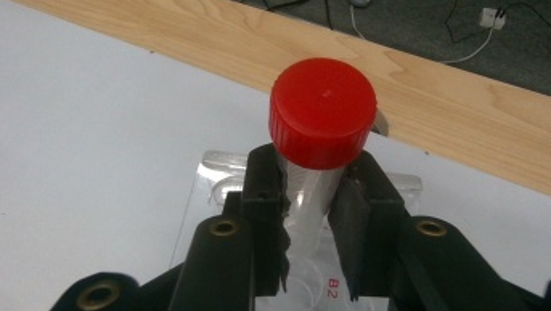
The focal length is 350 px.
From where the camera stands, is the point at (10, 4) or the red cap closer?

red cap

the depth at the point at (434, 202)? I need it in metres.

0.196

